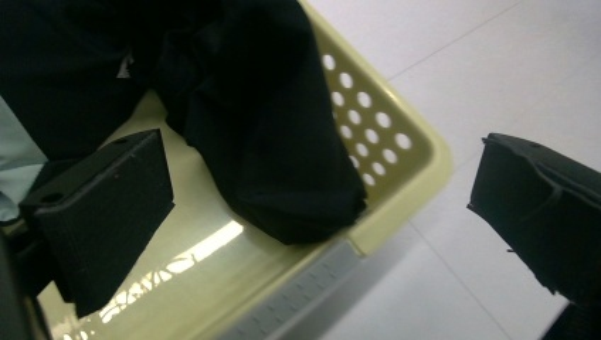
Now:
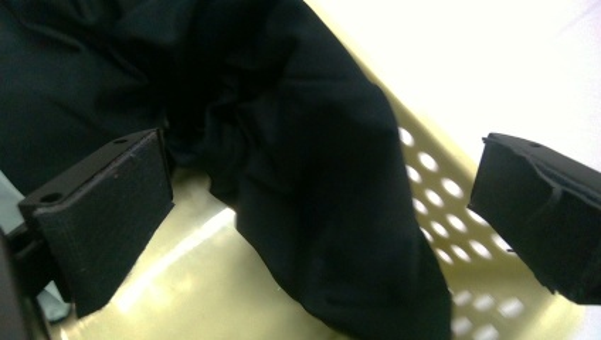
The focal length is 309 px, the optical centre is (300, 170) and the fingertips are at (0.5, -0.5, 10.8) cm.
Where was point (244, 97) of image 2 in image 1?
[198, 27]
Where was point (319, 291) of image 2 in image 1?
[251, 186]
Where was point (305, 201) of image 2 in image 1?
[243, 109]
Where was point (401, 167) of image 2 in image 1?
[317, 66]
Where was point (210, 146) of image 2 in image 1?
[165, 66]
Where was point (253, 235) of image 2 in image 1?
[197, 142]
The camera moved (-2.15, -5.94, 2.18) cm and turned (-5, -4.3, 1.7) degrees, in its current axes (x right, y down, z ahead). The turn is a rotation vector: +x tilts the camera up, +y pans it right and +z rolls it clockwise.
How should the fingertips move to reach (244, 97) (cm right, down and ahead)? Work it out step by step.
In image 1: (198, 27)
Lens distortion: small
Without the rotation = (198, 27) rotated by (5, 4.3, -1.7) degrees = (215, -1)
Parallax in y = -1 − 97 = -98 px
Pixels from centre = -1 − 170 = -171 px
Depth = (focal length × move down − pixels from centre × move ahead) ÷ parallax = (309 × (-5.94) − (-171) × 2.18) ÷ (-98) = (-1835.46 − (-372.78)) ÷ (-98) = -1462.68 ÷ (-98) = 14.9 cm
Right of the camera = (x − centre x) × depth ÷ focal length = (244 − 300) × 14.9 ÷ 309 = -2.7 cm
Down from the camera = (y − centre y) × depth ÷ focal length = (97 − 170) × 14.9 ÷ 309 = -3.5 cm
From the fingertips = (right, down, depth) − fingertips = (-2.7, -3.5, 14.9) − (0.5, -0.5, 10.8) = (-3.2, -3.0, 4.1) cm
Is that point where the fingertips would close? no
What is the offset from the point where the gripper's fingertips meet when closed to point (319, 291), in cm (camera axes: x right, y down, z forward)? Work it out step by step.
In image 1: (251, 186)
Lens distortion: small
Without the rotation = (251, 186) rotated by (5, 4.3, -1.7) degrees = (275, 160)
Parallax in y = 160 − 291 = -131 px
Pixels from centre = 160 − 170 = -10 px
Depth = (focal length × move down − pixels from centre × move ahead) ÷ parallax = (309 × (-5.94) − (-10) × 2.18) ÷ (-131) = (-1835.46 − (-21.8)) ÷ (-131) = -1813.66 ÷ (-131) = 13.8 cm
Right of the camera = (x − centre x) × depth ÷ focal length = (319 − 300) × 13.8 ÷ 309 = 0.8 cm
Down from the camera = (y − centre y) × depth ÷ focal length = (291 − 170) × 13.8 ÷ 309 = 5.4 cm
From the fingertips = (right, down, depth) − fingertips = (0.8, 5.4, 13.8) − (0.5, -0.5, 10.8) = (0.3, 5.9, 3.0) cm
Is that point where the fingertips would close? no
